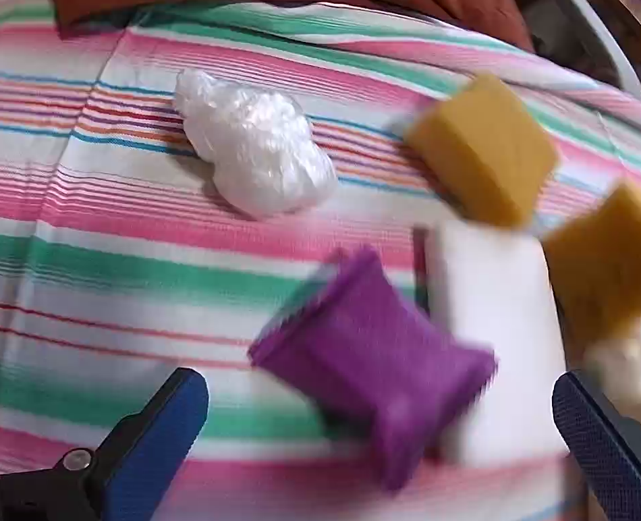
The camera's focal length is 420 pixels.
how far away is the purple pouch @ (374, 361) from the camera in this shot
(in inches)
The purple pouch @ (374, 361) sits 4.5 inches from the camera.
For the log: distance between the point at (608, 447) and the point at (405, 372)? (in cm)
Measured point to point, the point at (608, 447) and the point at (405, 372) are 6.0 centimetres apart.
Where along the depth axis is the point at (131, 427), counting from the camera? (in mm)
The camera is separated from the point at (131, 427) by 82 millimetres.
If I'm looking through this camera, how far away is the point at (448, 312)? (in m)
Looking through the camera, the point at (448, 312) is about 0.145 metres away.
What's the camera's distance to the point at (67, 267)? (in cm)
The camera sees the point at (67, 267) at a depth of 12.3 centimetres.
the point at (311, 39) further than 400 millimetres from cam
nope
